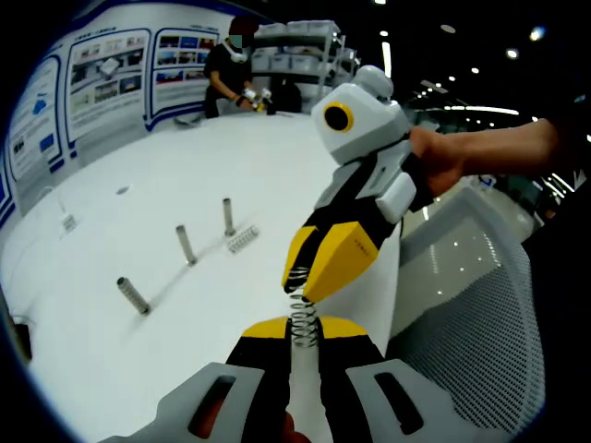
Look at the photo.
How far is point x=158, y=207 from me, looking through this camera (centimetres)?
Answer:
~30.3 centimetres
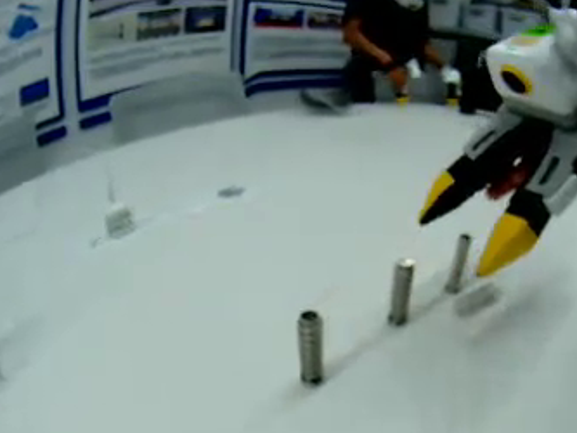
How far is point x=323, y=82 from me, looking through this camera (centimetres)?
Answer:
~264.7 centimetres
